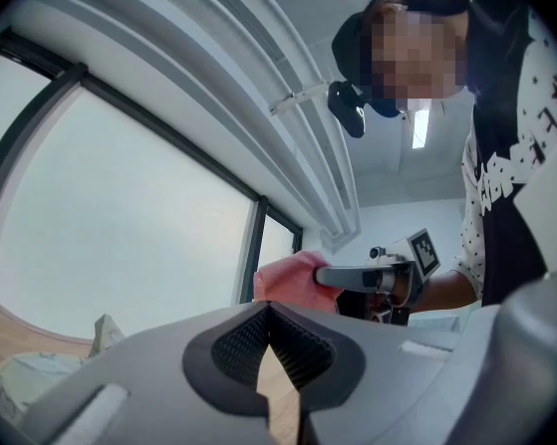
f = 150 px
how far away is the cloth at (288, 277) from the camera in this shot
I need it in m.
0.183 m.

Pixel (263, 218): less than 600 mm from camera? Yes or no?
No.

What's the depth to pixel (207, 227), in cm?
98.0 cm.

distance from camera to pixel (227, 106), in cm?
75.9 cm.

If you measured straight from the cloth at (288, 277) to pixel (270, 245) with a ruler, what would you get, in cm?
139.3 cm.

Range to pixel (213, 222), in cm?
102.8 cm.

